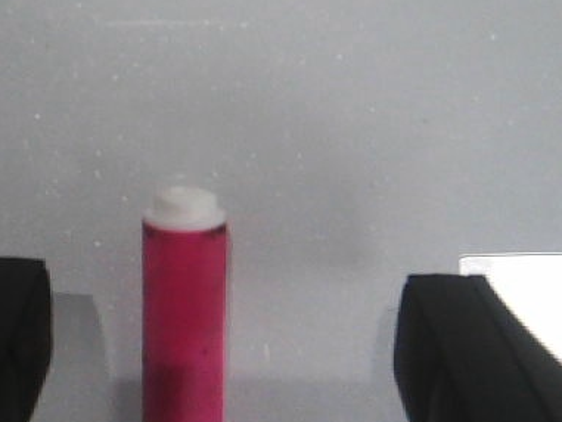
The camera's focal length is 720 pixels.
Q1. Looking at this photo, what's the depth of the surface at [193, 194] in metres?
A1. 0.143

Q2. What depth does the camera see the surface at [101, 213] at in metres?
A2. 0.147

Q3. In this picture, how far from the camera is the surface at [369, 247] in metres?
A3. 0.153

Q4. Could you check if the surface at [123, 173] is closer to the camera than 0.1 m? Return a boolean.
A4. false

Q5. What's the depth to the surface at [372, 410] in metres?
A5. 0.160

